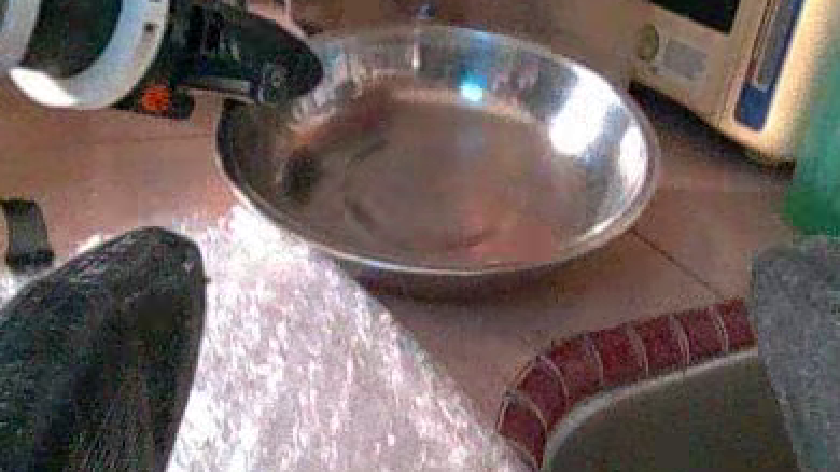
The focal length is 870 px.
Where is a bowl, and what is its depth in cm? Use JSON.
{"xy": [453, 160], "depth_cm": 36.4}
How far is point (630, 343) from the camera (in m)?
0.297
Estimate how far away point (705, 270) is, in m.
0.346
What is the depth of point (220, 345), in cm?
23.5
